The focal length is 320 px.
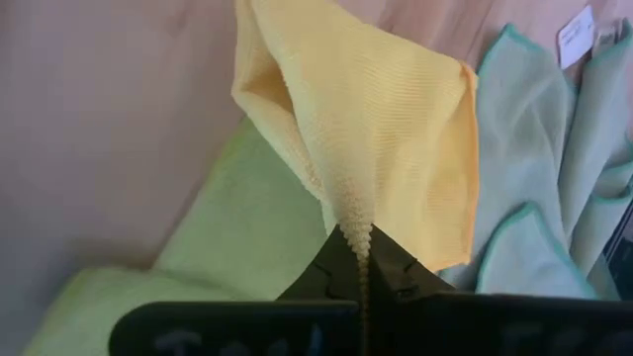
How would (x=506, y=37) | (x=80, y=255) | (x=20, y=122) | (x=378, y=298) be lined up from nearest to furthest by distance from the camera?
(x=378, y=298), (x=20, y=122), (x=80, y=255), (x=506, y=37)

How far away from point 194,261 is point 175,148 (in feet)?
0.195

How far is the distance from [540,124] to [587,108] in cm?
6.6

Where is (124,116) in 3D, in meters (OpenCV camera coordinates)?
(-0.084, -0.028, 0.137)

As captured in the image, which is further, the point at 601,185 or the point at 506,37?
the point at 601,185

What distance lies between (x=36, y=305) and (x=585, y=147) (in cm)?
40.8

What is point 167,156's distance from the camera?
0.149 m

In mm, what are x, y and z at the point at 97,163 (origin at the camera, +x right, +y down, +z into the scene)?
(-95, -7, 137)

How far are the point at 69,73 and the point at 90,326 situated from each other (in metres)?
0.102

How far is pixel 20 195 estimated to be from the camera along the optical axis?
128 millimetres

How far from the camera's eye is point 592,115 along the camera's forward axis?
0.940ft

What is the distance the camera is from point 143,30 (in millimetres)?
133

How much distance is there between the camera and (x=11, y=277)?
133 millimetres

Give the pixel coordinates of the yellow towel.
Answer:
(352,229)

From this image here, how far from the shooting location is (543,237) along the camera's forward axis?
29.1 cm

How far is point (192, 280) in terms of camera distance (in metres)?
0.165

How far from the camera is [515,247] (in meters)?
0.292

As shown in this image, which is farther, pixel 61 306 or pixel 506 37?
pixel 506 37
